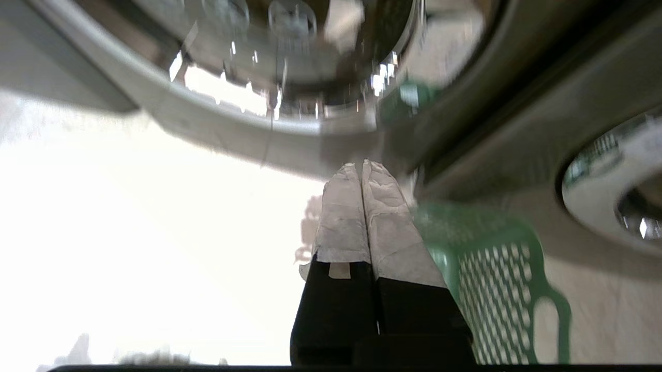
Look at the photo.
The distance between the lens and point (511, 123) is 0.46 m.
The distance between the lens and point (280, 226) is 0.88 m.
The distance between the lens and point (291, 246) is 0.87 m.
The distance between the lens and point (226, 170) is 0.91 m.
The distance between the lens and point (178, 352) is 0.78 m.
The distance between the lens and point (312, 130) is 0.62 m.
